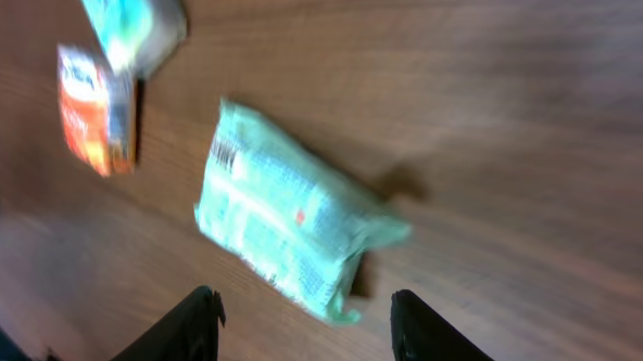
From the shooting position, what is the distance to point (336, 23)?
0.16 meters

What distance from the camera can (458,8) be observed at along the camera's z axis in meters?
0.14

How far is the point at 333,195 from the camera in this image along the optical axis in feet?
0.51

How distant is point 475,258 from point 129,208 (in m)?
0.26

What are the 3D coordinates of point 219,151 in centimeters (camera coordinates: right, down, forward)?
(-5.5, -1.6, 18.8)

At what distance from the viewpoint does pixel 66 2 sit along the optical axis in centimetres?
26.2

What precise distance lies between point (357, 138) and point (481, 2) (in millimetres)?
73

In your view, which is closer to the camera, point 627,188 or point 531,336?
point 627,188

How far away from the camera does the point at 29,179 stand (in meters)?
0.37

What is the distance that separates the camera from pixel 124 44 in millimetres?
197

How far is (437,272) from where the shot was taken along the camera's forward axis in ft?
0.54

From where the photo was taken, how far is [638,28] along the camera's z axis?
11.3 centimetres

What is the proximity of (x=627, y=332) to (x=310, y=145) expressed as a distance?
0.492ft

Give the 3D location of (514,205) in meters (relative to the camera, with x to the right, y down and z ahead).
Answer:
(0.077, 0.010, 0.143)

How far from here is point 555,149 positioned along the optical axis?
131 mm

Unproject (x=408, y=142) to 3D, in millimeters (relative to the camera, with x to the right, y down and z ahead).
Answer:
(39, -17, 158)

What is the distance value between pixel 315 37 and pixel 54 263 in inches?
15.98

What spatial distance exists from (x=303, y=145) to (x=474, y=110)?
0.08 metres

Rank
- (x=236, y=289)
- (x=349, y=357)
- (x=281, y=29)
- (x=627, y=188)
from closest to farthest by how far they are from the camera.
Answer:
(x=627, y=188), (x=281, y=29), (x=349, y=357), (x=236, y=289)

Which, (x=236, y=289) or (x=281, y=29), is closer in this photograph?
(x=281, y=29)

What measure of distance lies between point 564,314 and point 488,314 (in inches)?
1.12

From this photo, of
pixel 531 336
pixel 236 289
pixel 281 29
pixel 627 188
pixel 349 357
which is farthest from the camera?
pixel 236 289
